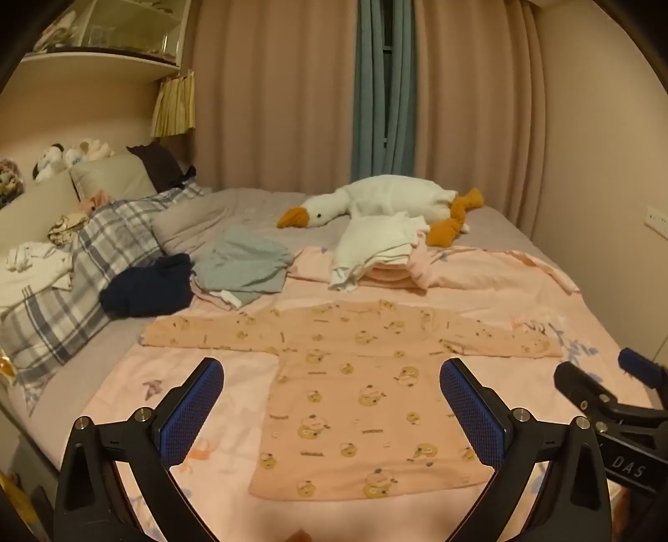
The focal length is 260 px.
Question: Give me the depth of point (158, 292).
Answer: 58.2 centimetres

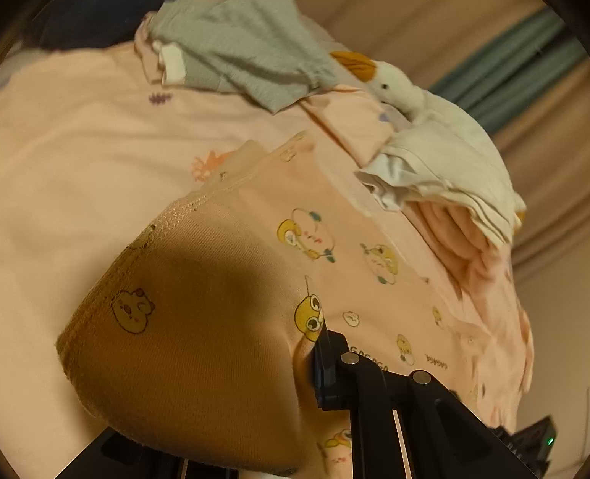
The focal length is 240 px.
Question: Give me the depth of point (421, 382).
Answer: 5.9 centimetres

